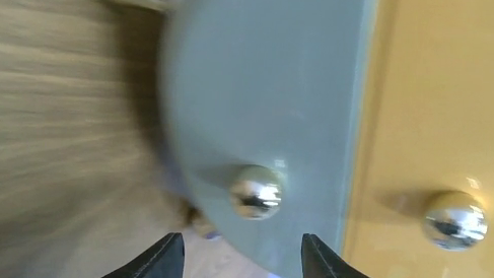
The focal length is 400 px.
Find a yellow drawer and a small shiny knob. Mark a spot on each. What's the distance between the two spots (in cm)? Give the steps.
Yellow drawer: at (469, 97), depth ≈ 12.4 cm
Small shiny knob: at (256, 192), depth ≈ 16.0 cm
Difference across the image ≈ 7.3 cm
Depth difference = 16.0 - 12.4 = 3.6 cm
Straight-line distance = sqrt(difference across the image^2 + depth difference^2) = sqrt(7.3^2 + 3.6^2) = 8.1 cm
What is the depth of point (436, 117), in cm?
13.0
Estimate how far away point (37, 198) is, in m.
0.129
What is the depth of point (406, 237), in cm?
17.4
